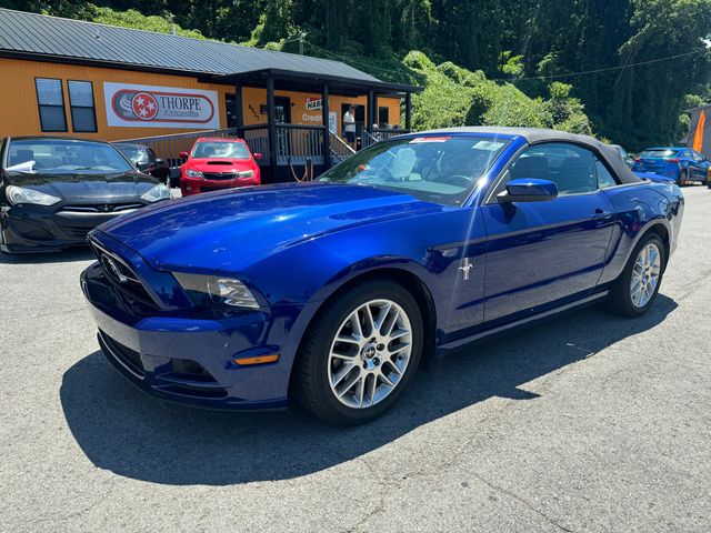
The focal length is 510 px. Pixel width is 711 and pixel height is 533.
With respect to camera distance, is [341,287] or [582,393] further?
[582,393]

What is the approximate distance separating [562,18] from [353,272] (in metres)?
63.9

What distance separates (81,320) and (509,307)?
3.23m

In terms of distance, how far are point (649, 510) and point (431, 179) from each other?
2168mm

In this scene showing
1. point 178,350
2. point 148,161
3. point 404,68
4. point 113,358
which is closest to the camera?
point 178,350

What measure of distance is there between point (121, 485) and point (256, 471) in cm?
55

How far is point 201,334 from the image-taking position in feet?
7.15

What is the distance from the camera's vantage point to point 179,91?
1809 centimetres

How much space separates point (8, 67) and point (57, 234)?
12284 millimetres

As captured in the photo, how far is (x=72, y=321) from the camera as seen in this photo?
3.99 meters

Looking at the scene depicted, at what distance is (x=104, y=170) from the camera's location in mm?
6734

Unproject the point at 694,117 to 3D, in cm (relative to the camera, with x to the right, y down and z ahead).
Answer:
(2987, -1315, 4497)

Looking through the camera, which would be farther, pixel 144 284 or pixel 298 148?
pixel 298 148

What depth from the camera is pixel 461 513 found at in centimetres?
201

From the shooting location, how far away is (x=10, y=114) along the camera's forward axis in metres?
15.0

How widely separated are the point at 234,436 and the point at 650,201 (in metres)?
3.77

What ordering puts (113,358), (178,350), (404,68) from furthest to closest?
(404,68) → (113,358) → (178,350)

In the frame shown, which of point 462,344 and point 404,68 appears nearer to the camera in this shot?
point 462,344

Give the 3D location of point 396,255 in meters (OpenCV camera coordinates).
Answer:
(0.20, -0.05, 2.54)

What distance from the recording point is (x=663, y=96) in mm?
48000

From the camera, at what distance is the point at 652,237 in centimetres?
437

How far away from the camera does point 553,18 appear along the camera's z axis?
5634cm

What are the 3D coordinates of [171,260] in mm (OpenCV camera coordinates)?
(-838, -28, 2328)
